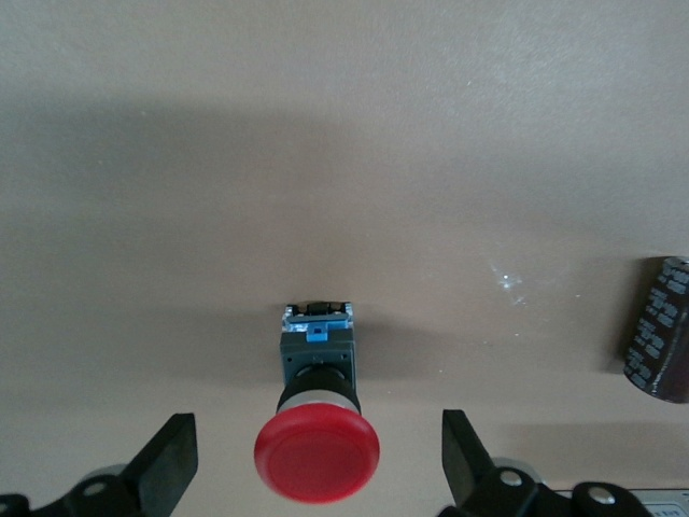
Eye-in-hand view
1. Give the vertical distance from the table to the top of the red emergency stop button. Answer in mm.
76
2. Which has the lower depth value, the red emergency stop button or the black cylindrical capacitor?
red emergency stop button
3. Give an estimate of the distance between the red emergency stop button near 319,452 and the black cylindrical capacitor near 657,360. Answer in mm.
161
